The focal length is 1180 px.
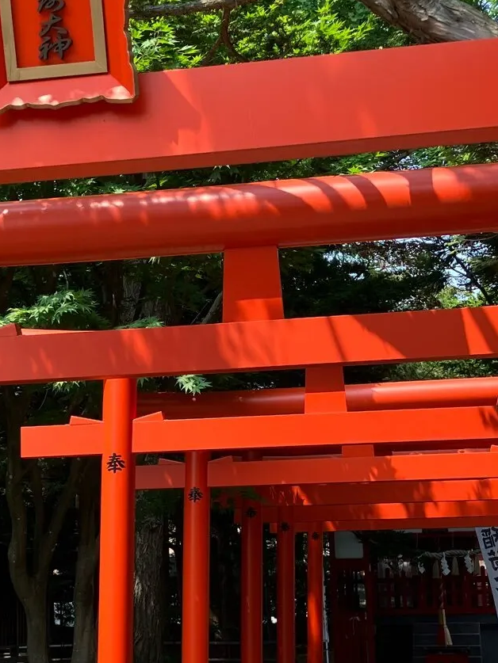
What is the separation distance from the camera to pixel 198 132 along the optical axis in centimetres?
344

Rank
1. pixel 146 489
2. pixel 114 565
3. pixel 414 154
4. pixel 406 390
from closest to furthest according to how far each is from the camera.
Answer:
pixel 114 565 < pixel 406 390 < pixel 146 489 < pixel 414 154

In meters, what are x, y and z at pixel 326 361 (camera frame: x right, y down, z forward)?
(0.40, 0.16, 6.17)

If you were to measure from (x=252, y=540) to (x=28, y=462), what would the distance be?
9.05 ft

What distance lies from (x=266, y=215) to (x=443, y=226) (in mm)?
838

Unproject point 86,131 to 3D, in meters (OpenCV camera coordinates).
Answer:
(-0.48, -0.59, 3.52)

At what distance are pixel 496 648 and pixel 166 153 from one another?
24429 millimetres

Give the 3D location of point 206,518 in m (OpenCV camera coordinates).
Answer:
(-0.37, 1.65, 10.30)

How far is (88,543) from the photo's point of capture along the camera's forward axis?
12032 millimetres

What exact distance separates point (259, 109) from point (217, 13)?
23.2 feet

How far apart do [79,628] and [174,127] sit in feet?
30.0

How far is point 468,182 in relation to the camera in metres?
5.40

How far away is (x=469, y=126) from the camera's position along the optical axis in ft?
11.1

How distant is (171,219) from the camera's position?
17.9ft

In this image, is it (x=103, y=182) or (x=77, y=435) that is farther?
(x=103, y=182)

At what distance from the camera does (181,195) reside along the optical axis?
5536 millimetres

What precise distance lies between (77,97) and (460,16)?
3341mm

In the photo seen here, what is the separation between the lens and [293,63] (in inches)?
135

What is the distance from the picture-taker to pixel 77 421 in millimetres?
8405

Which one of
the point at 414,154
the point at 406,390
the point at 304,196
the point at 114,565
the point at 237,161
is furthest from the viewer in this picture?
the point at 414,154

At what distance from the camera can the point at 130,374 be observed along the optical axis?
6404 mm

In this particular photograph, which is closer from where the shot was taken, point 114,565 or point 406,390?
point 114,565

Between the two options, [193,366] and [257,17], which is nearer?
[193,366]
